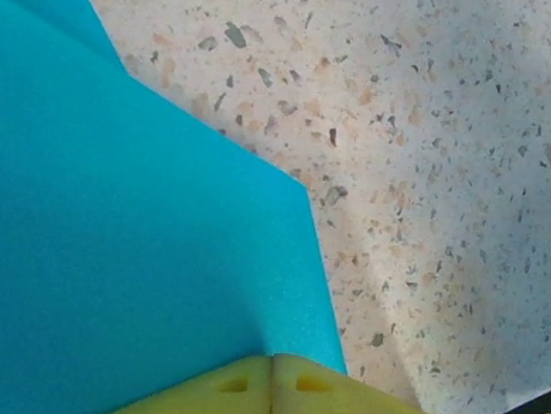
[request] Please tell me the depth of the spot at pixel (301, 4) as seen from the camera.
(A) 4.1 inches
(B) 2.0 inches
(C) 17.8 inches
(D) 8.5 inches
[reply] (A) 4.1 inches
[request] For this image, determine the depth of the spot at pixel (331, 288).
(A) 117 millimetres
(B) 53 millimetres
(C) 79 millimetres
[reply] (A) 117 millimetres
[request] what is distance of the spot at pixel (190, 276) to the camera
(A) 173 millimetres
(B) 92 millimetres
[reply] (B) 92 millimetres
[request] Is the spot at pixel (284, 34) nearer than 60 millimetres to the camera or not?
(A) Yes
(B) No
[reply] (B) No
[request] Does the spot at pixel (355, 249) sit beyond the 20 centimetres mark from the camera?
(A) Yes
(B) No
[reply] (B) No
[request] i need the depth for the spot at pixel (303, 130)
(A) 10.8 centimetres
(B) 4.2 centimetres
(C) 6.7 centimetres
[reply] (A) 10.8 centimetres
